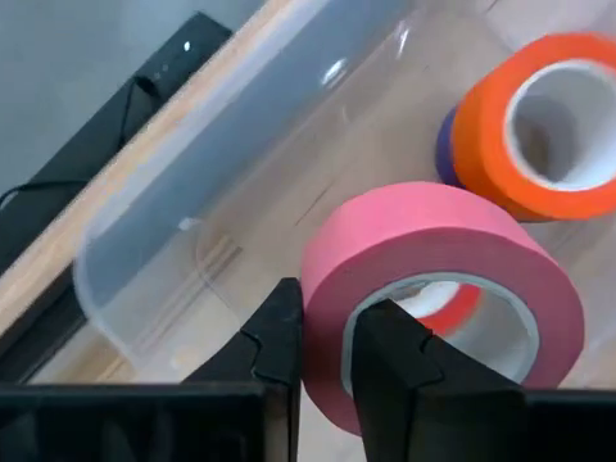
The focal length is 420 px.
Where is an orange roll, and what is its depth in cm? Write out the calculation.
Pixel: (598, 141)
Edge pixels: (557, 35), (563, 218)
Size in pixels = √((563 - 557)² + (218 - 35)²) = 183 px
True size ≈ 5.9 cm
Depth = focal length × true size / size in pixels = 420 × 5.9 / 183 = 13.5 cm
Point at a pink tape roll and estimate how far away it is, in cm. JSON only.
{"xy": [416, 231], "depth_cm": 8.2}
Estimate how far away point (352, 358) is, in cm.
9.2
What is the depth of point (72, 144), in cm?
55.4
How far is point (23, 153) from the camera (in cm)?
104.8
